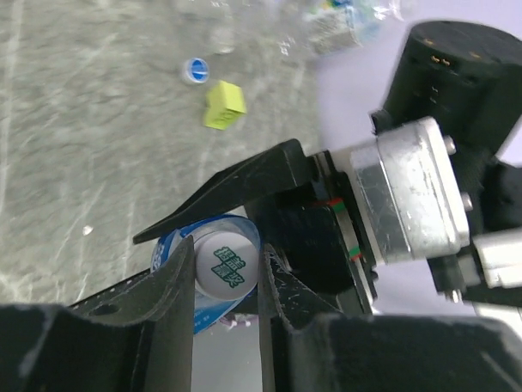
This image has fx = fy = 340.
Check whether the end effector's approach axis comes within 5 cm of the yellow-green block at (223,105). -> no
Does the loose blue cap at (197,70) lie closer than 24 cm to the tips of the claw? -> no
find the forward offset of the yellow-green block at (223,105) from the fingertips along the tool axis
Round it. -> 28 cm
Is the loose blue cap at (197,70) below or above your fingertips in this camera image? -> above
